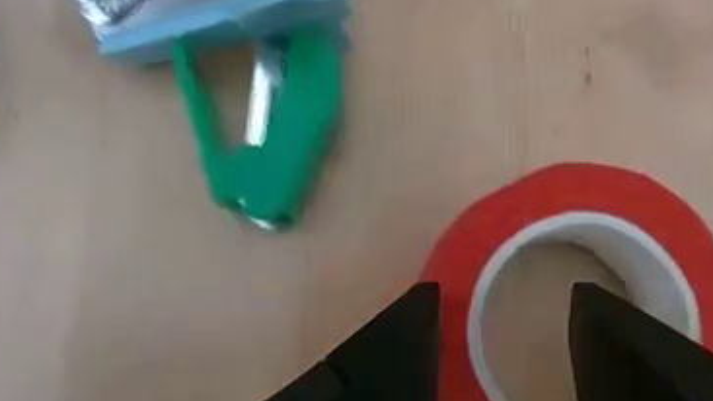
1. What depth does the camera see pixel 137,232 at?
14.3cm
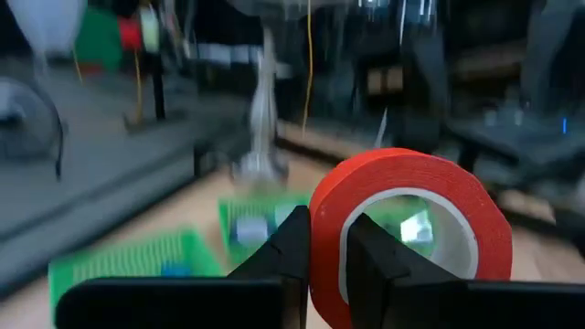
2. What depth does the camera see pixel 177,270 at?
38.2cm
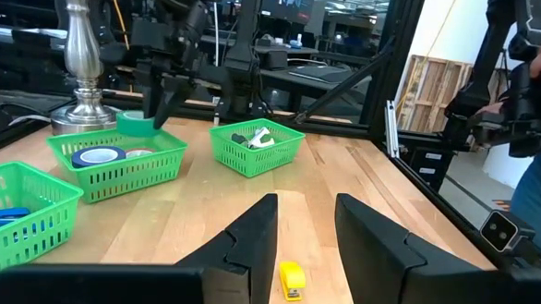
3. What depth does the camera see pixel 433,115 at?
348.2cm
